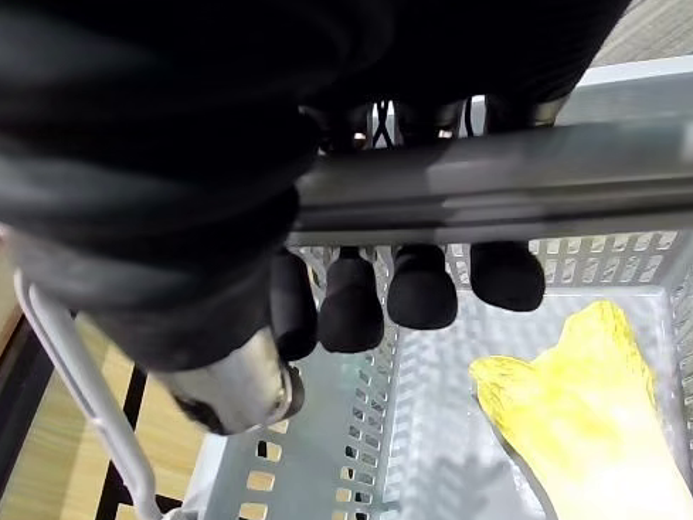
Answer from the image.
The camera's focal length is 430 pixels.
Question: Is the gap between the camera and the spot at pixel (621, 101) smaller than 50 cm?
A) No
B) Yes
Answer: B

Question: Is the gap between the camera and the spot at pixel (468, 182) smaller than 20 cm?
A) No
B) Yes
Answer: B

Question: Is the gap between the camera and the spot at pixel (523, 182) smaller than 20 cm?
A) No
B) Yes
Answer: B

Question: Is the gap between the camera and the spot at pixel (329, 165) smaller than 20 cm?
A) No
B) Yes
Answer: B

Question: Is the gap between the camera and the spot at pixel (318, 176) smaller than 20 cm?
A) Yes
B) No
Answer: A

